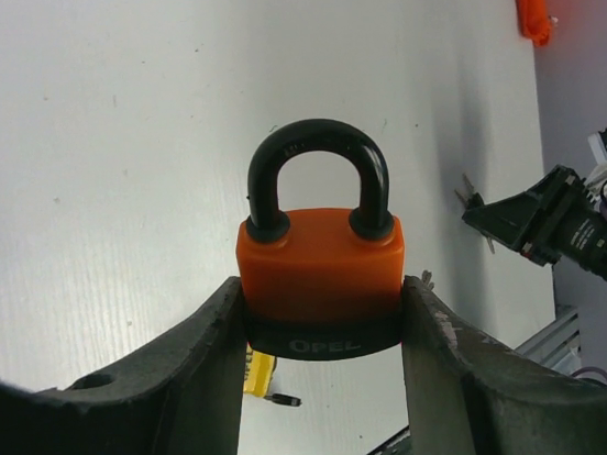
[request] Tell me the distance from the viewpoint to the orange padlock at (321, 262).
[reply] 120 mm
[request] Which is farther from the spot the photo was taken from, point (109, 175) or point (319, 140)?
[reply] Point (109, 175)
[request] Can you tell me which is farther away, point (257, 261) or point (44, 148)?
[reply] Point (44, 148)
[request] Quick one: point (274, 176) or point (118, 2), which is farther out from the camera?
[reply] Point (118, 2)
